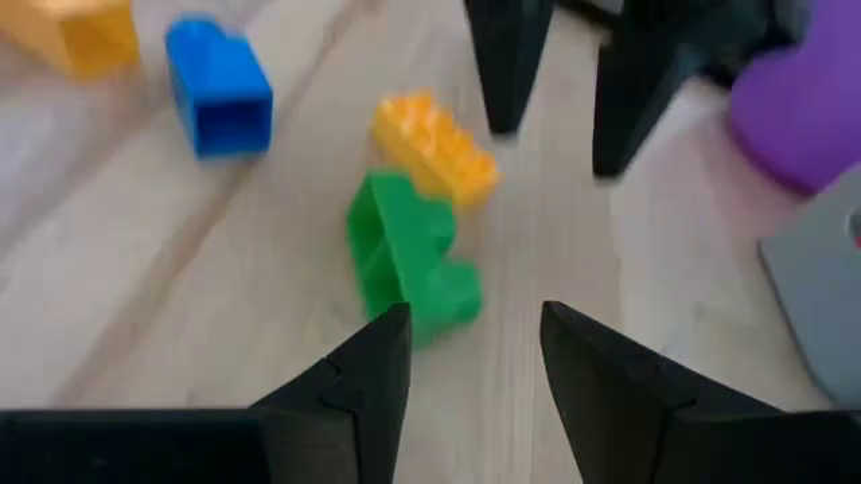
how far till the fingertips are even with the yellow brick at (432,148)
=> 11.2 cm.
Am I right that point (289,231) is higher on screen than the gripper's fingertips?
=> Yes.
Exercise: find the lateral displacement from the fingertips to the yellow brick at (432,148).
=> 1.1 cm to the left.
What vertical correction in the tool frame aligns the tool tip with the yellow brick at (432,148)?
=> 2.6 cm up.
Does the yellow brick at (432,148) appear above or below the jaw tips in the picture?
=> Above.
